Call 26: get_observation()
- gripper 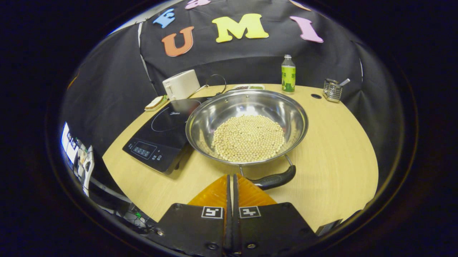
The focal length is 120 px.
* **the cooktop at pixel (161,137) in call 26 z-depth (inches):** 10.9
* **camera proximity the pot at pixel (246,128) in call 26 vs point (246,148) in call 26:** point (246,148) in call 26
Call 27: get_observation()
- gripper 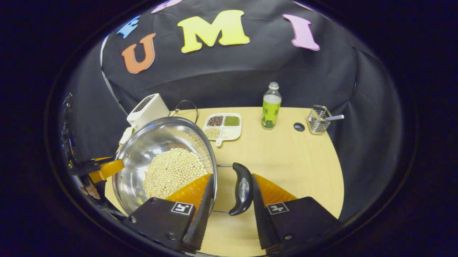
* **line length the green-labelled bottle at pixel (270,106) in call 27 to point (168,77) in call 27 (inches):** 23.9
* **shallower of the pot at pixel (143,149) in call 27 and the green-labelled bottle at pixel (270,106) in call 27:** pot
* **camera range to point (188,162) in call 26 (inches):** 10.3
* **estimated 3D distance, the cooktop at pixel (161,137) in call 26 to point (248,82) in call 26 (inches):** 27.0
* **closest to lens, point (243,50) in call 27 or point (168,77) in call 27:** point (243,50) in call 27
